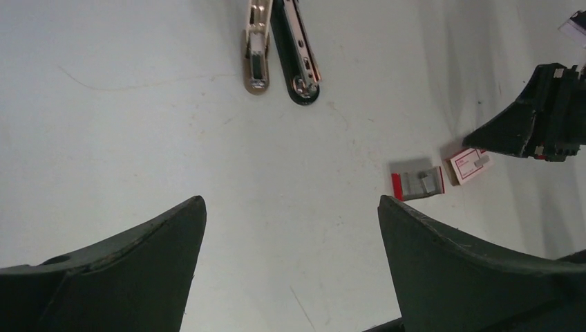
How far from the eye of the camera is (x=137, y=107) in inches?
11.43

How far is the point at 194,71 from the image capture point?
31.0cm

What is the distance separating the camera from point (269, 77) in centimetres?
33.4

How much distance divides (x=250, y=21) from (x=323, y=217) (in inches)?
8.75

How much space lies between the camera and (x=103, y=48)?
28.6 centimetres

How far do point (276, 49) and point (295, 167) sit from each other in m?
0.14

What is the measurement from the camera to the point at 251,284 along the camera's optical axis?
308mm

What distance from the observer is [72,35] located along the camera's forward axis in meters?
0.28

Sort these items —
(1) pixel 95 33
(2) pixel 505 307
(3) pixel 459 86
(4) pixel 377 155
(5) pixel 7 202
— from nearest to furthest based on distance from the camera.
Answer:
(2) pixel 505 307 < (5) pixel 7 202 < (1) pixel 95 33 < (4) pixel 377 155 < (3) pixel 459 86

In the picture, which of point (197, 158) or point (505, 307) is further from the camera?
point (197, 158)

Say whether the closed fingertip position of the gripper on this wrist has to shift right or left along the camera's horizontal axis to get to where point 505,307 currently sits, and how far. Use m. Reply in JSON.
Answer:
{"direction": "right", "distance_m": 0.045}

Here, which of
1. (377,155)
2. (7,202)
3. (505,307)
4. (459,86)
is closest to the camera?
(505,307)

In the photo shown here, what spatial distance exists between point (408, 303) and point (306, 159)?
0.24m

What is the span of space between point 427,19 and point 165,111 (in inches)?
14.44

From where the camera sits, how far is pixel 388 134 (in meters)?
0.37

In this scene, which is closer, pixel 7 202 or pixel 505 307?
pixel 505 307

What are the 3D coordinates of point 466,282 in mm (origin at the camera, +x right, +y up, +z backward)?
(43, -29, -73)

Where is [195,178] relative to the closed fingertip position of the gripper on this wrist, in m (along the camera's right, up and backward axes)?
(-0.099, 0.007, -0.151)

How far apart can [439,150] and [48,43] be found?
17.71 inches

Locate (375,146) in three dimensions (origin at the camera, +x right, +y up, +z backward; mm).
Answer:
(100, 26, -367)

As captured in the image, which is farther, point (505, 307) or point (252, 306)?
point (252, 306)

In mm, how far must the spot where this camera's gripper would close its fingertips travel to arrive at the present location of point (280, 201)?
177

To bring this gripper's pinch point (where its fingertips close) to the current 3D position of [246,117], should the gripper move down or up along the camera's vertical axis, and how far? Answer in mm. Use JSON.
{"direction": "up", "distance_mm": 72}

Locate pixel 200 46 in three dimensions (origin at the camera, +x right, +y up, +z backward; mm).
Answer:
(-100, 128, -315)

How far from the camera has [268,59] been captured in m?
0.34

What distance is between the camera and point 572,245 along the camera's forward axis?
0.46 meters

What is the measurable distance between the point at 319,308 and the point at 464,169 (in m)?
0.26
